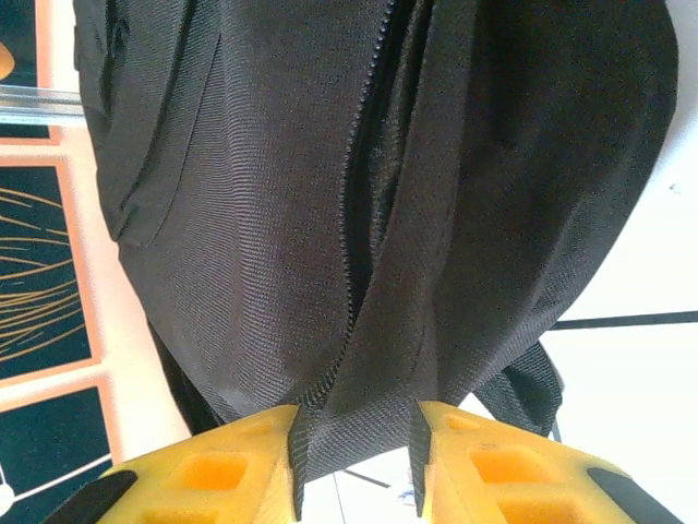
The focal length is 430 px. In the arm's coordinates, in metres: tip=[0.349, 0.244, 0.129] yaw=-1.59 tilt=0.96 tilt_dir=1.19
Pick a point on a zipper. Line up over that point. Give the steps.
Zipper: at (394, 24)
Going straight down, the gripper lands at: (398, 409)
Offset right in the image ≈ -0.008 m
Offset up in the image ≈ 0.086 m
Image right, in the arm's axes = (cos(yaw), sin(yaw)) = (cos(-1.59), sin(-1.59)) = (-0.019, -1.000)
Image up, in the arm's axes = (-sin(yaw), cos(yaw)) = (1.000, -0.019)
Move = offset right × image right + offset up × image up = -0.008 × (-0.019, -1.000) + 0.086 × (1.000, -0.019) = (0.086, 0.006) m
Target = tip + move = (0.349, 0.244) + (0.086, 0.006) = (0.435, 0.250) m
Length of the move = √(0.086² + 0.006²) = 0.086 m
Already lined up (within 0.02 m)? 0.086 ≥ 0.02, so no
